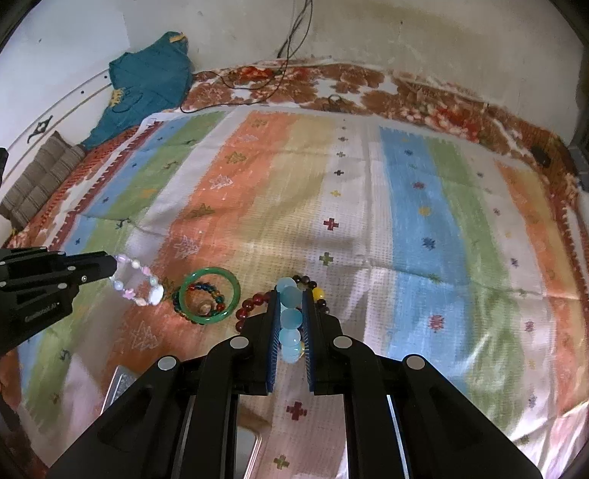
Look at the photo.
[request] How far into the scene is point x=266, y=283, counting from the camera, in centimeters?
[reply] Depth: 26.3 centimeters.
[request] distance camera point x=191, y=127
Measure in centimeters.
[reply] It's roughly 51.0 centimeters from the lens.
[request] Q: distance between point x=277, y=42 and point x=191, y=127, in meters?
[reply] Just about 0.497 meters.
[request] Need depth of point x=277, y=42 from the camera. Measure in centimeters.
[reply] It's roughly 63.3 centimeters from the lens.
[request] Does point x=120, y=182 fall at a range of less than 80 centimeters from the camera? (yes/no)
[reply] Yes.
